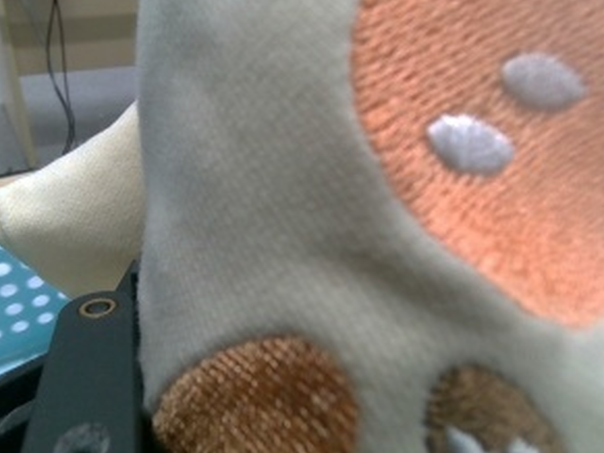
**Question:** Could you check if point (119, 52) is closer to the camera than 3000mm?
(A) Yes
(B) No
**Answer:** A

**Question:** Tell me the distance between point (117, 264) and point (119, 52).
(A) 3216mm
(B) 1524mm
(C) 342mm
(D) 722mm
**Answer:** B

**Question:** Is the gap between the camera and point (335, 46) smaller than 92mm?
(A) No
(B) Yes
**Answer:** B

